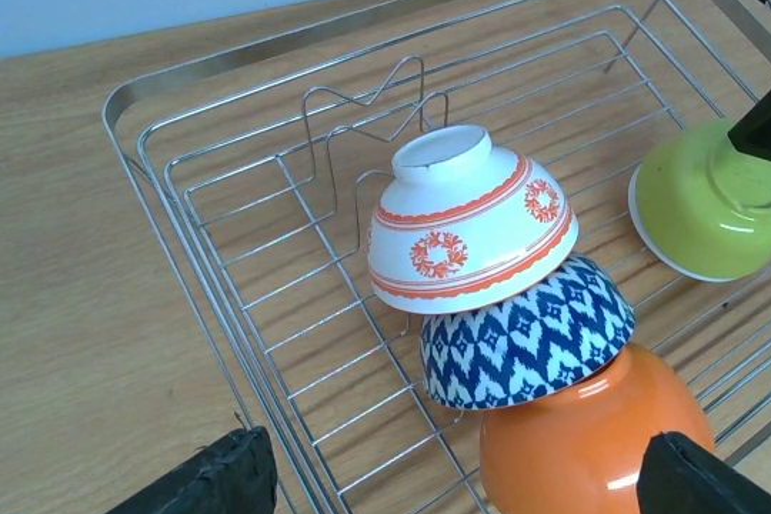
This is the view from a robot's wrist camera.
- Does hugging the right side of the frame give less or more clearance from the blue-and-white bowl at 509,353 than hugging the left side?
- Less.
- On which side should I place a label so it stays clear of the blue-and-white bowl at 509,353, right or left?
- Left.
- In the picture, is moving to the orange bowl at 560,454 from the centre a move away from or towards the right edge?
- Towards.
